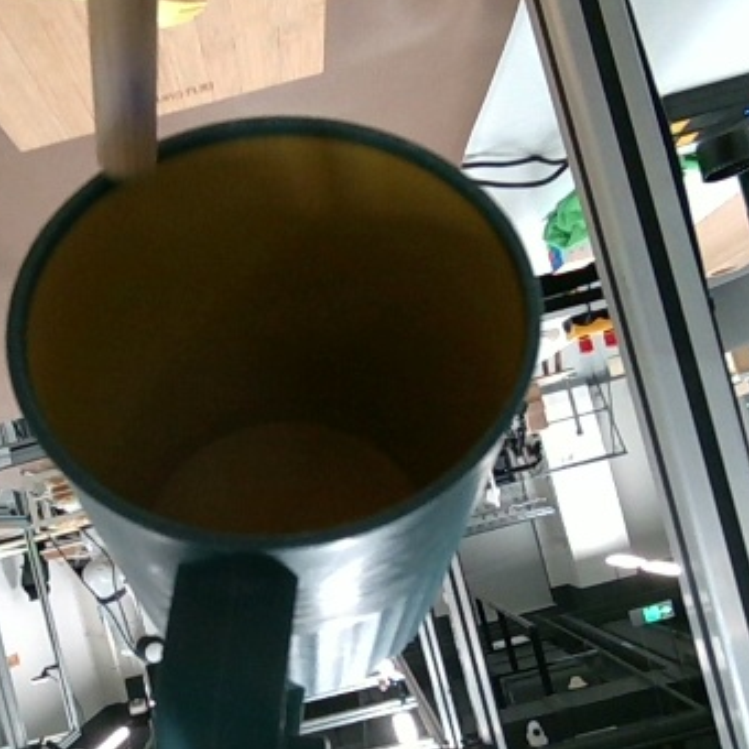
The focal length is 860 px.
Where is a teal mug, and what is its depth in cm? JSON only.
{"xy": [276, 331], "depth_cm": 17.4}
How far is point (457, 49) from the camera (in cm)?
68.2
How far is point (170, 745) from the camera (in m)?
0.113
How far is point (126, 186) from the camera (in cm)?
13.5
